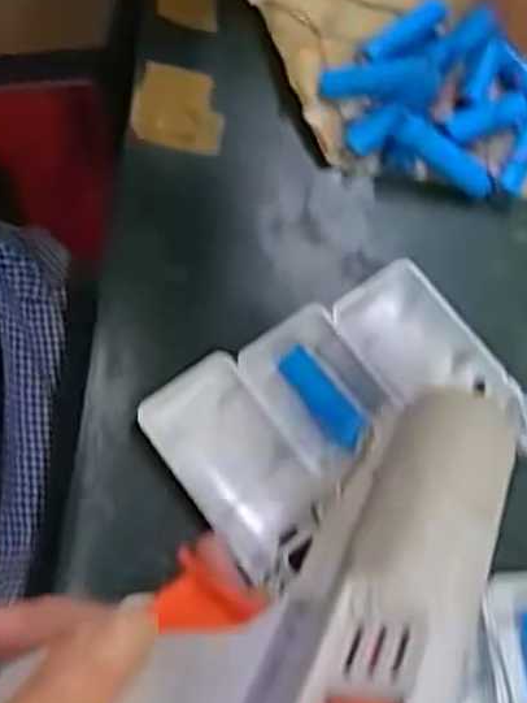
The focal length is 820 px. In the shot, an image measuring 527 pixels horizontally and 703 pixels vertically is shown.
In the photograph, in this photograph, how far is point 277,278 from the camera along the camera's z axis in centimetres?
36.2

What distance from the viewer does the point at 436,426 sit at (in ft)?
0.85

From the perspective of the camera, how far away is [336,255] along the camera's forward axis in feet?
1.20

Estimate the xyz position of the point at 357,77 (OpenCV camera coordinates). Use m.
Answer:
(0.042, -0.123, 0.367)

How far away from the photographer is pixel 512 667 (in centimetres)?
30.7

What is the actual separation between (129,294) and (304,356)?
8.7 centimetres

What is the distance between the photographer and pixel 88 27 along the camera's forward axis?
0.61m

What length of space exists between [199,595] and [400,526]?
7.1 centimetres

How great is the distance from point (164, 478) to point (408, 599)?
14.4 cm

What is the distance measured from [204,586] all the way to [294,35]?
0.811 feet

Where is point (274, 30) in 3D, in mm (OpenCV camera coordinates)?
(5, -147, 374)

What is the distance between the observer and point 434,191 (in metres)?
0.38

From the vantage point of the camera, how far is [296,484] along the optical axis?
12.67 inches

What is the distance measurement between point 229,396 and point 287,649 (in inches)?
5.41

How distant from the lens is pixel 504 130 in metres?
0.39

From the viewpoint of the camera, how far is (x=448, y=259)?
0.37 m

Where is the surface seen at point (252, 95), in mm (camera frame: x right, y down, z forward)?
(-5, -121, 386)
